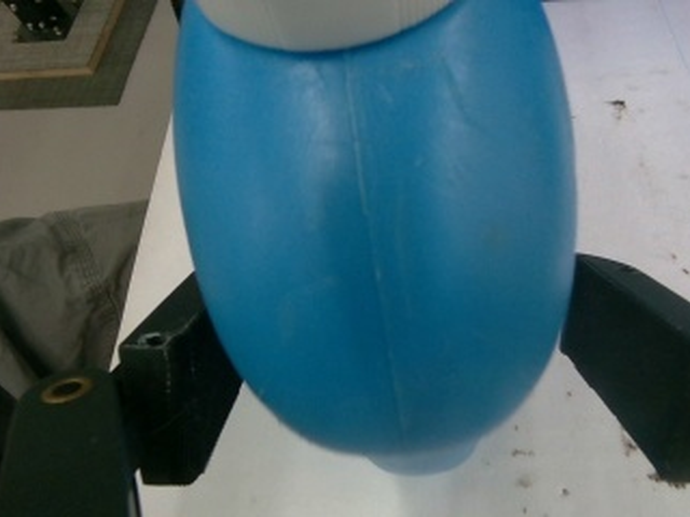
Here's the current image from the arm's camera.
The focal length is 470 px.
**Question:** What's the camera depth reading for pixel (x=505, y=472) (inches)?
**Answer:** 6.9

**Question:** Could you tell me how far apart pixel (x=380, y=313) and pixel (x=139, y=386) really are (inches)?
**Answer:** 1.5

**Question:** Measured from the camera, is pixel (x=430, y=136) farther than pixel (x=154, y=50)? (Y/N)
**Answer:** N

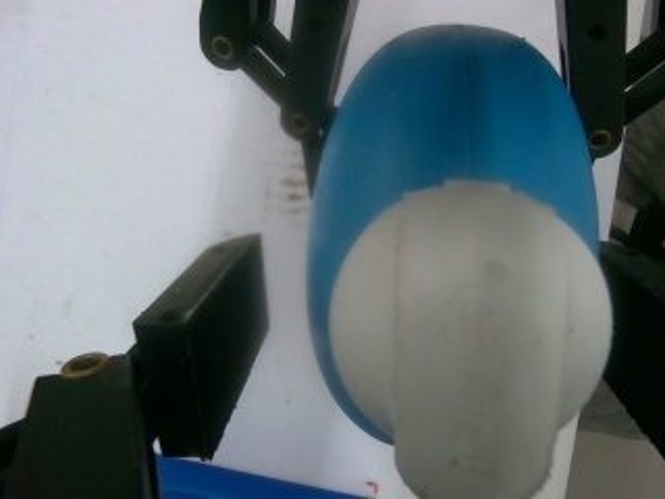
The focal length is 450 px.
**Question:** What's the camera depth reading for pixel (x=223, y=290) (inches)?
**Answer:** 3.4

**Question:** Could you tell me how far apart pixel (x=229, y=431) and pixel (x=65, y=250) really are (inches)?
**Answer:** 7.7

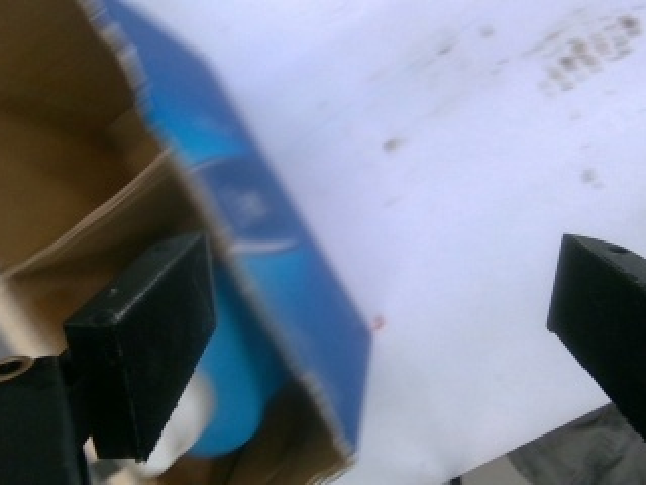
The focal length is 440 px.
**Question:** What's the camera depth reading for pixel (x=247, y=21) (inches)?
**Answer:** 12.7

**Question:** Could you tell me how far apart pixel (x=420, y=132) and pixel (x=247, y=21) really are (inches)?
**Answer:** 6.0

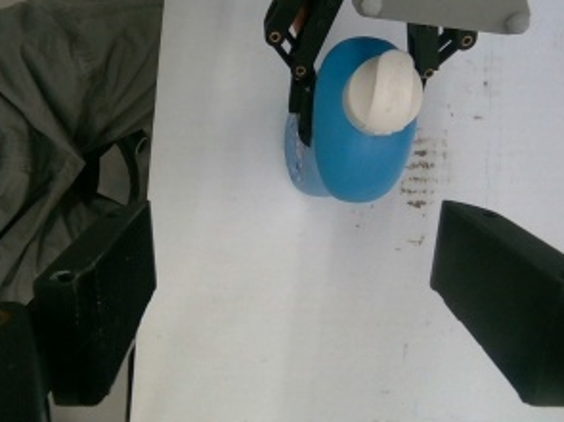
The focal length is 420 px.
**Question:** What's the camera depth reading for pixel (x=348, y=235) (inches)?
**Answer:** 14.6

**Question:** Could you tell me how far apart pixel (x=563, y=100) and pixel (x=289, y=279) really are (inches)?
**Answer:** 11.5

